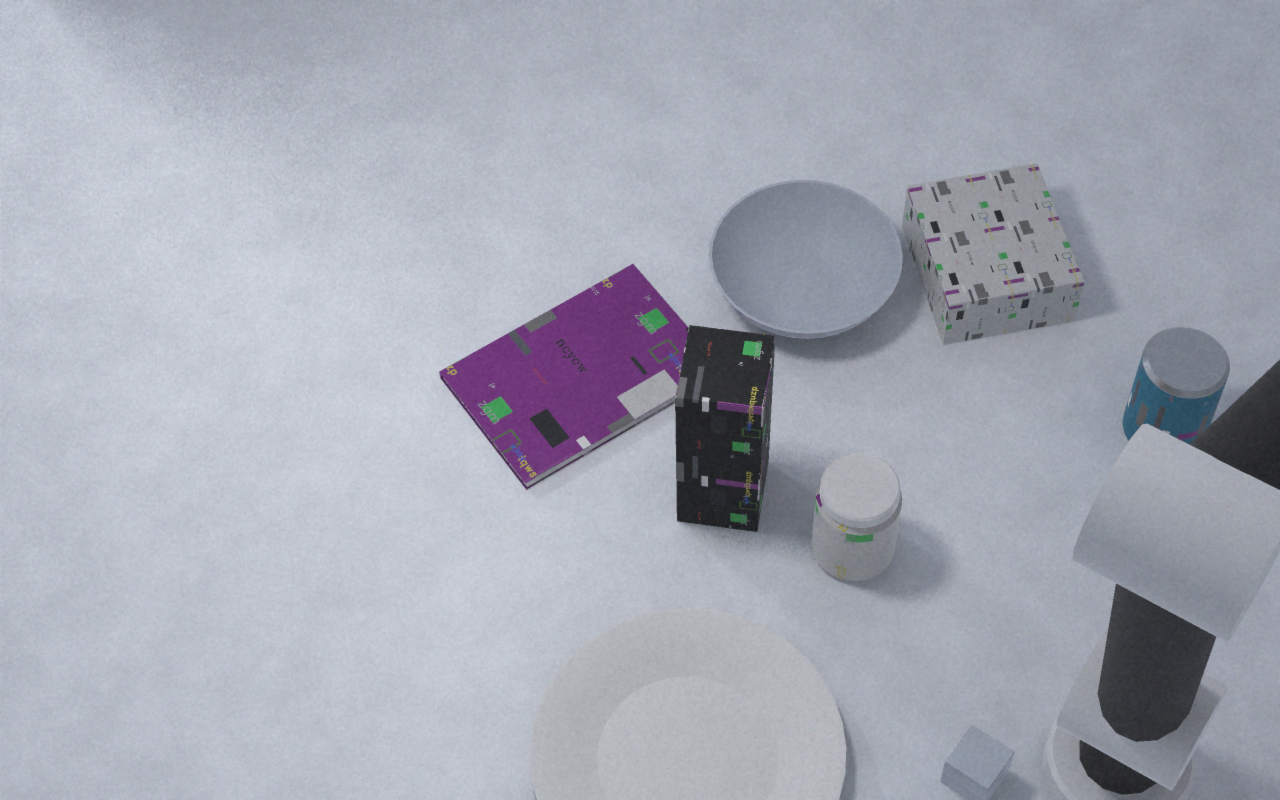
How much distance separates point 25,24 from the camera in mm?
2196

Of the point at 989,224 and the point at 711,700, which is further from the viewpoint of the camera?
the point at 989,224

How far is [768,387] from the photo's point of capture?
170.9 cm

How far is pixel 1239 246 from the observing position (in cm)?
200.0

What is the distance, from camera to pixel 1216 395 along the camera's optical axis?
179.0 centimetres

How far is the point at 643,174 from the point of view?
2065 mm

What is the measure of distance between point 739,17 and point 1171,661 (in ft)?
3.409

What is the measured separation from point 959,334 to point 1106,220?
0.689ft

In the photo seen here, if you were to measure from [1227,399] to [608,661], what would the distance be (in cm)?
61.9

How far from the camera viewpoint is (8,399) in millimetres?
1933

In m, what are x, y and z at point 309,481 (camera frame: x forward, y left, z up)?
(1.876, 0.296, -0.073)

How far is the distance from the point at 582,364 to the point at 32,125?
2.102 ft

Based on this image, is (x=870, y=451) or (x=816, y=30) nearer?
(x=870, y=451)

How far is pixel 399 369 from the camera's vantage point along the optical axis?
194.2 cm

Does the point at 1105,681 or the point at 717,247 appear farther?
the point at 717,247

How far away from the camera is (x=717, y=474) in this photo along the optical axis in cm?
176.8

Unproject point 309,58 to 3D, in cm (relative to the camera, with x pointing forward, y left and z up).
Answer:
(216.1, 34.0, 35.2)
